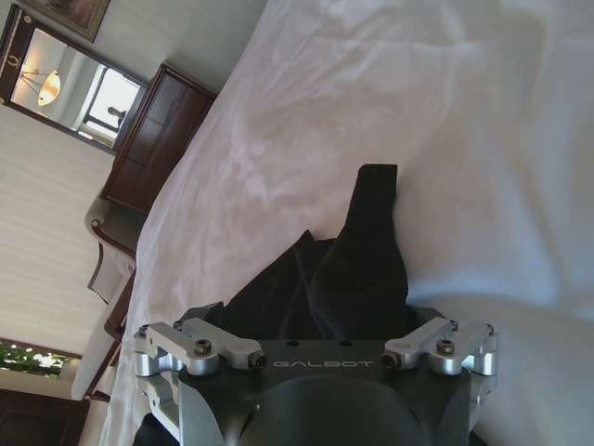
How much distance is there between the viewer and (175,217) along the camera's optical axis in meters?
0.967

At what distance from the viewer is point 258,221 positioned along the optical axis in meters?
0.501

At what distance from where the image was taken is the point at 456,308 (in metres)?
0.212

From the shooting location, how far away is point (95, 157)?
10.292 ft

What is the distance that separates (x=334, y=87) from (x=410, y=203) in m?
0.257

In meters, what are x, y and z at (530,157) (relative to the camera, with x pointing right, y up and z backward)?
(0.137, 0.039, -0.207)

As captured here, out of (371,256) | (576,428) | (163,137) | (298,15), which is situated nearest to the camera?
(576,428)

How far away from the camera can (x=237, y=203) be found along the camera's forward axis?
0.594 meters

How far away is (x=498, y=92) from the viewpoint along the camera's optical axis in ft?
0.807

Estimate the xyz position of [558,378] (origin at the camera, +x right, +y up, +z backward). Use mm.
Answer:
(116, -67, -157)

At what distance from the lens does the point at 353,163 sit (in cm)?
37.3

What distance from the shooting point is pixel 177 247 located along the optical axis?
827mm

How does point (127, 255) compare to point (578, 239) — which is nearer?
point (578, 239)

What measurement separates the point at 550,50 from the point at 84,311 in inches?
171.46

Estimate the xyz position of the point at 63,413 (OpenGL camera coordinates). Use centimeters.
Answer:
(-264.0, -217.8, -415.7)

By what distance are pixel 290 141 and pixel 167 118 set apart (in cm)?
248.7

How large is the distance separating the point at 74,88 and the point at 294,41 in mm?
2873

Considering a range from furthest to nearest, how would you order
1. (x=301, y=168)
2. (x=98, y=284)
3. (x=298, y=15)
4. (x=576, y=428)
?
1. (x=98, y=284)
2. (x=298, y=15)
3. (x=301, y=168)
4. (x=576, y=428)

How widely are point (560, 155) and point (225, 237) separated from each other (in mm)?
458

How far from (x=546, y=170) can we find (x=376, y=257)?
0.111 meters

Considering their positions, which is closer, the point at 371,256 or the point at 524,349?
the point at 524,349

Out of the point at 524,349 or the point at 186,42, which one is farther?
the point at 186,42

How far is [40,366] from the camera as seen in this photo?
14.070 ft
